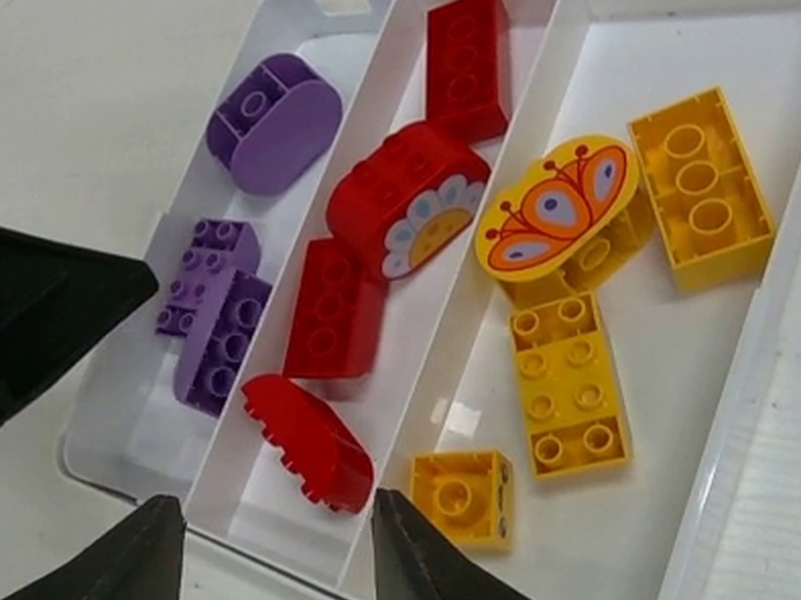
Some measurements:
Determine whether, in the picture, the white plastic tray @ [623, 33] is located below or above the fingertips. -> above
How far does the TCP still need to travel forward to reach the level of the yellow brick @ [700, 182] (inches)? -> 6.0 inches
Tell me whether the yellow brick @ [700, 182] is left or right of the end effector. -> right
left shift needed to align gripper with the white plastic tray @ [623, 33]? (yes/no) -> no
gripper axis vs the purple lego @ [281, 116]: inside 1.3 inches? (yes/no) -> no
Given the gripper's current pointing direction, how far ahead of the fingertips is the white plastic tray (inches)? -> 9.6 inches
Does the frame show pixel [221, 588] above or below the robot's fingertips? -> below
